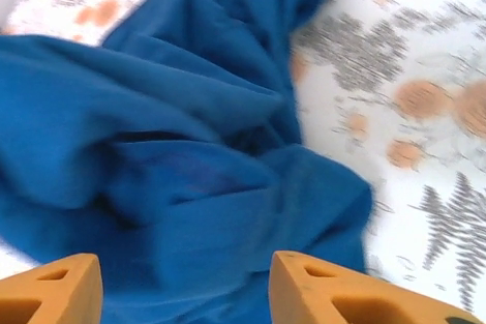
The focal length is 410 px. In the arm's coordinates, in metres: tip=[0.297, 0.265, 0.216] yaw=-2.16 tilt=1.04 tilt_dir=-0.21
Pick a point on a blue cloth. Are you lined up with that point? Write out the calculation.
Blue cloth: pixel (146, 151)
Spot straight below the gripper: (365, 308)
Error right in the image ≈ -0.031 m
Error up in the image ≈ 0.046 m
Image right, in the arm's axes = (cos(yaw), sin(yaw)) = (cos(-2.16), sin(-2.16)) = (-0.556, -0.831)
Image up, in the arm's axes = (-sin(yaw), cos(yaw)) = (0.831, -0.556)
Move = error right × image right + error up × image up = -0.031 × (-0.556, -0.831) + 0.046 × (0.831, -0.556) = (0.055, 0.000) m
Target = tip + move = (0.297, 0.265) + (0.055, 0.000) = (0.352, 0.265) m
Distance to move = √(0.055² + 0.000²) = 0.055 m
Lined up (within 0.02 m)? 0.055 ≥ 0.02, so no
